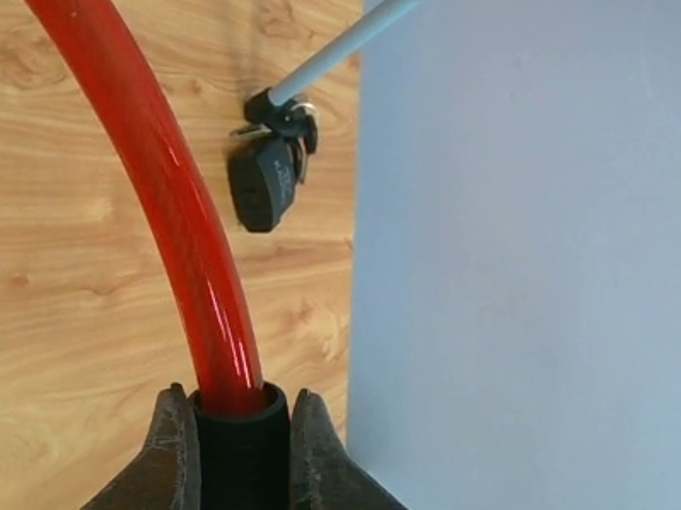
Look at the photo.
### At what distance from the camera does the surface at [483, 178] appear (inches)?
Roughly 28.8 in.

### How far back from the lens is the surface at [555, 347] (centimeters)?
Maybe 71.5 cm.

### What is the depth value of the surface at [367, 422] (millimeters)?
Estimated at 792 mm.

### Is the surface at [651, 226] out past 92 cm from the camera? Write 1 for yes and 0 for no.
0

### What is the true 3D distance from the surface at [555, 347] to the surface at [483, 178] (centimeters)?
approx 17.4 cm

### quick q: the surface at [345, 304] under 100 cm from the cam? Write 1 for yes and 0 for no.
1

